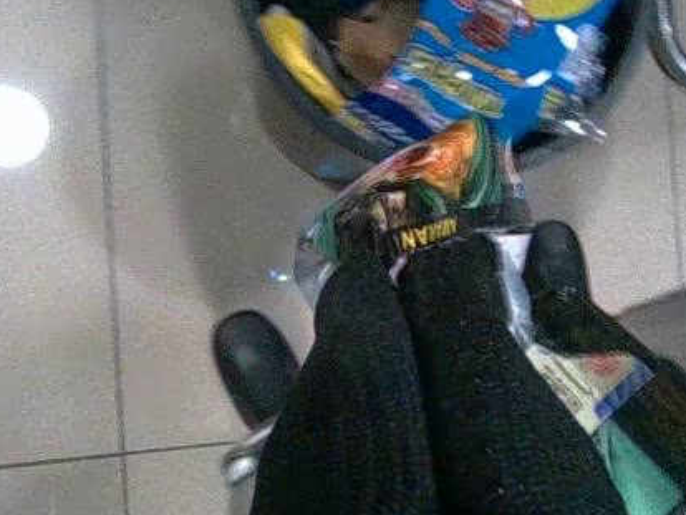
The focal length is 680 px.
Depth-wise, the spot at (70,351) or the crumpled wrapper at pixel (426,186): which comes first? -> The crumpled wrapper at pixel (426,186)
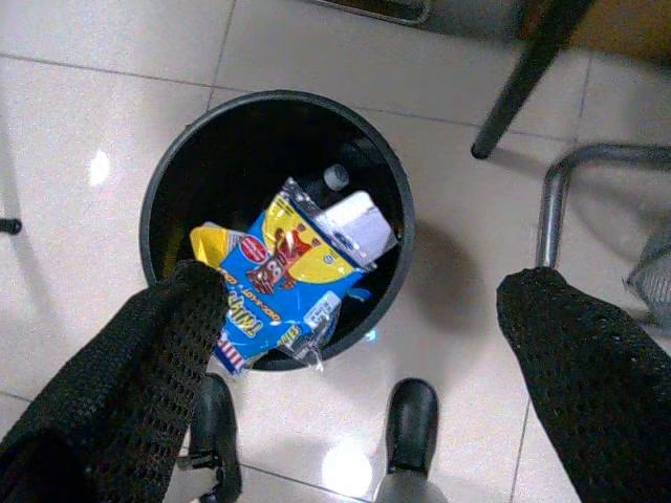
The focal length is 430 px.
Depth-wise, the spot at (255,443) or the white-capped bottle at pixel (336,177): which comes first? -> The white-capped bottle at pixel (336,177)
